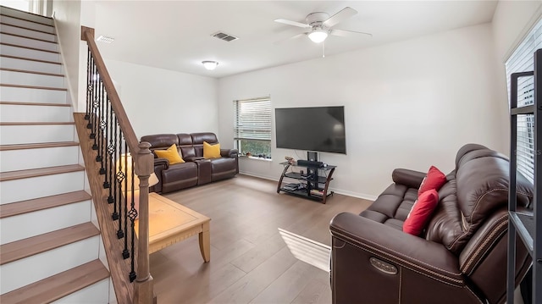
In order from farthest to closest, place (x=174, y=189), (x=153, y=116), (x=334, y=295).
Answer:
(x=153, y=116) → (x=174, y=189) → (x=334, y=295)

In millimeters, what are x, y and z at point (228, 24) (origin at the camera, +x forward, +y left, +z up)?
(3172, 563, 1673)

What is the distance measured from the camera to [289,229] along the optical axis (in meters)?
3.05

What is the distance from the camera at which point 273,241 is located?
2.72 meters

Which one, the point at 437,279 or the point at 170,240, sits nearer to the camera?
the point at 437,279

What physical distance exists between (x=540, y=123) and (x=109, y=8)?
11.9 ft

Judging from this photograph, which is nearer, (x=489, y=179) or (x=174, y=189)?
(x=489, y=179)

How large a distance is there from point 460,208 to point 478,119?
99.8 inches

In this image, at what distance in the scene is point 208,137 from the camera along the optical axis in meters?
6.27

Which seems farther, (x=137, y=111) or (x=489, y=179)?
(x=137, y=111)

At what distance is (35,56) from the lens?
276 cm

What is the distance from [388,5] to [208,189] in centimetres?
419

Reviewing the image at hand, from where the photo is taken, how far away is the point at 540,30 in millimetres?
1568

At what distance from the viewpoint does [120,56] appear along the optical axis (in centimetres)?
460

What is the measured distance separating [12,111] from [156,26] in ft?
6.19

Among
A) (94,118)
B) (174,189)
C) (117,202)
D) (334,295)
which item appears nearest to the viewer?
(334,295)

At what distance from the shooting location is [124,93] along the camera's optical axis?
510cm

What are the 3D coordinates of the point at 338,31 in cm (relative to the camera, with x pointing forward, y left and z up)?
(290, -81, 145)

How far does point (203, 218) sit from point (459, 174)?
2160mm

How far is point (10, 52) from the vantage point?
2639mm

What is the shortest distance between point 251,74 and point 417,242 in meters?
5.35

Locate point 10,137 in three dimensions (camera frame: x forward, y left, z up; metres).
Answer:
(1.97, 2.13, 0.12)

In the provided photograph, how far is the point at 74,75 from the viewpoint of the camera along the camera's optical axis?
7.93 ft
